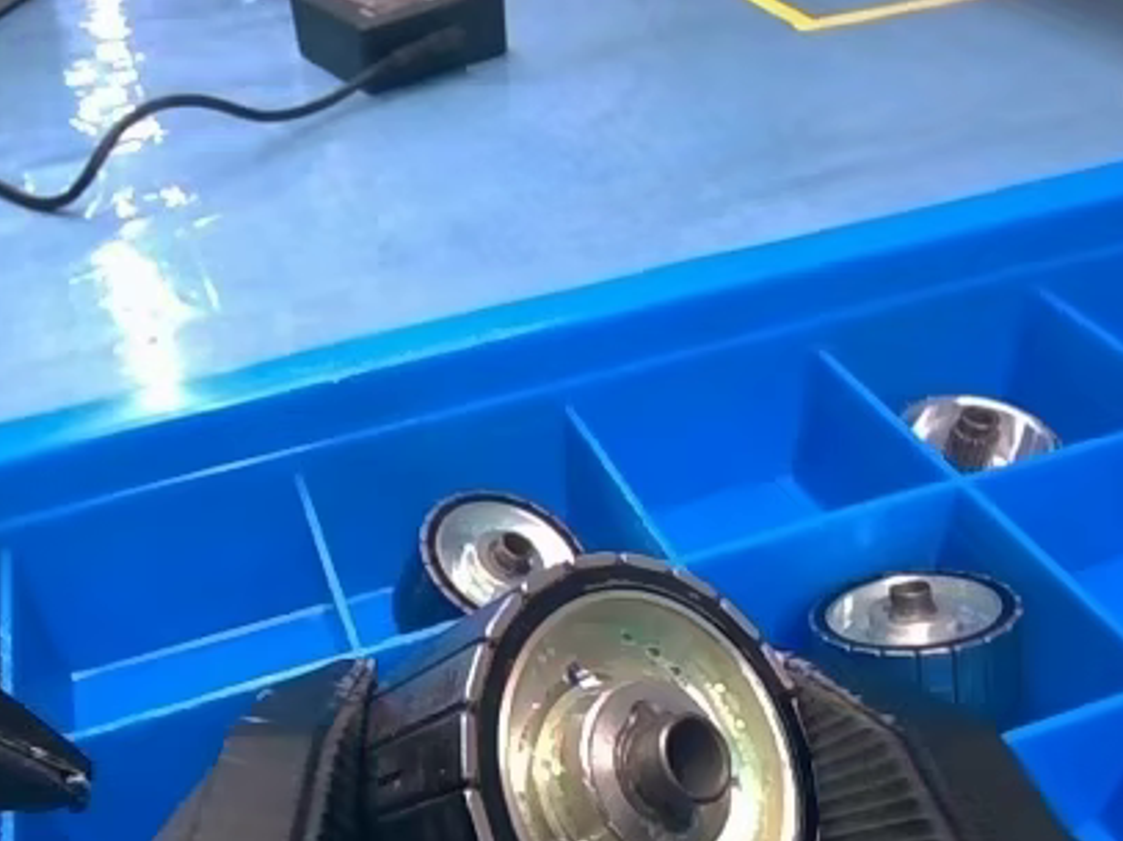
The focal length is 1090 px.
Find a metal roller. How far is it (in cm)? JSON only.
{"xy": [591, 806], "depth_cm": 8.2}
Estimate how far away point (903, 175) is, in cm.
37.0
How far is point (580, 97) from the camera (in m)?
0.435
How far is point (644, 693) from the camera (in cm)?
8.6
